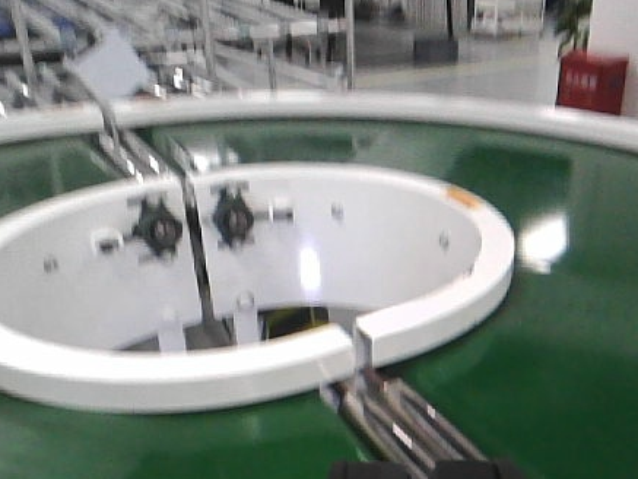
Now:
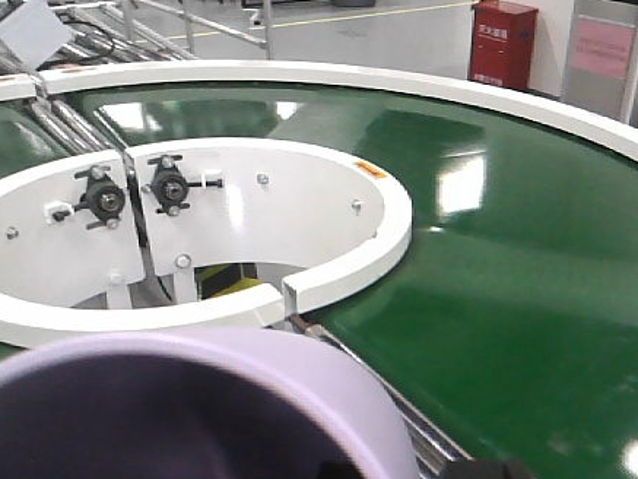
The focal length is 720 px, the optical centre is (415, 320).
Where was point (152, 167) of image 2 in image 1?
[215, 196]
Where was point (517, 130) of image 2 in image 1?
[626, 164]
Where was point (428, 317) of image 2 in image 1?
[537, 376]
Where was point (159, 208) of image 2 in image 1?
[221, 240]
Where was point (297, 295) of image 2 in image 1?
[372, 343]
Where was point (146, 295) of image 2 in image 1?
[203, 341]
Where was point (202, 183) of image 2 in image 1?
[269, 214]
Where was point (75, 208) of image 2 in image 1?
[125, 238]
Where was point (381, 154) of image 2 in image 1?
[472, 188]
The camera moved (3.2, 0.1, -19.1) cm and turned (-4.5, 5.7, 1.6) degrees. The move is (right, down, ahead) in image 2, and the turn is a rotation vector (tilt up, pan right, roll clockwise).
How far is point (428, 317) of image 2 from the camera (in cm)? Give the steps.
Match in image 1: (537, 376)
Lens distortion: small
Without the rotation = (537, 376) rotated by (4.5, -5.7, -1.6) degrees = (465, 317)
Disparity in x = 465 − 428 = 37 px
Pixels from centre = 465 − 415 = 50 px
Depth = (focal length × move right − pixels from centre × move ahead) ÷ disparity = (720 × 3.2 − 50 × (-19.1)) ÷ 37 = (2304 − (-955)) ÷ 37 = 3259 ÷ 37 = 88.1 cm
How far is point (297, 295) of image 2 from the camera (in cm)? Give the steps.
Match in image 1: (372, 343)
Lens distortion: small
Without the rotation = (372, 343) rotated by (4.5, -5.7, -1.6) degrees = (299, 289)
Disparity in y = 289 − 295 = -6 px, too small to triangulate
Estimated depth ≈ 84.4 cm
